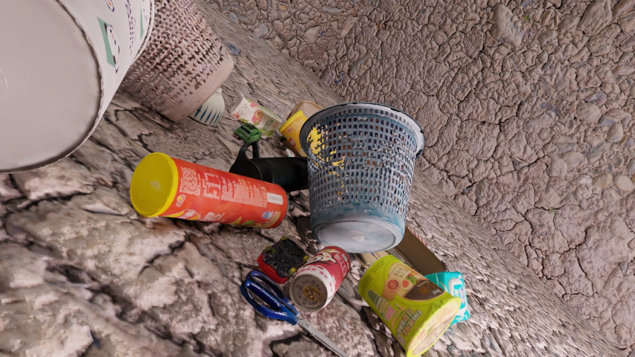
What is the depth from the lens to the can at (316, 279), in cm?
60.9
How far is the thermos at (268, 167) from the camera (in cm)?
80.8
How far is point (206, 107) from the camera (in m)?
0.871
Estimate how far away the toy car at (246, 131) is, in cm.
97.6
